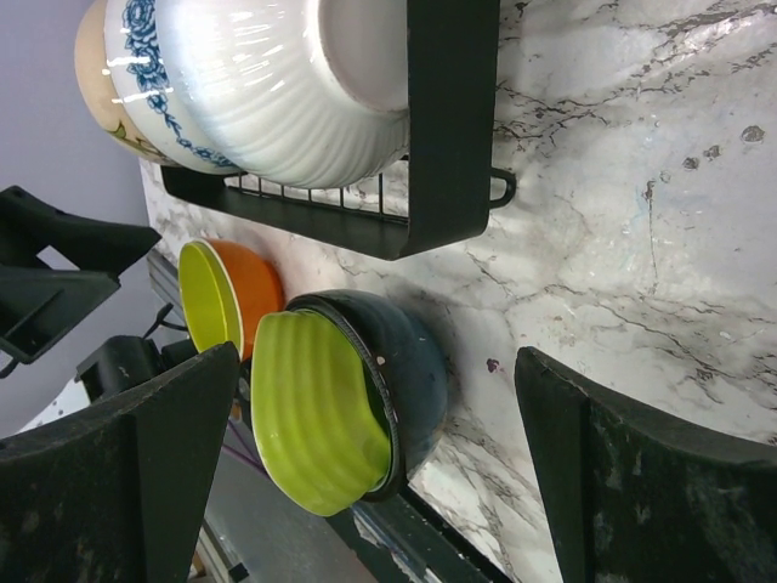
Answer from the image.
### Give the lateral move that would center the gripper on the dark bowl at column 403, row 358. [cm] Roughly is fine.
1 cm right

### What advance is still needed to bring the fingertips level with the beige-patterned bowl at column 92, row 73 in cm? Roughly is fine.
20 cm

### I'm aiming for the white bowl at column 295, row 84: left or right from here?
left

### Is the beige-patterned bowl at column 92, row 73 to your left, gripper-wise? (Y/N)
Y

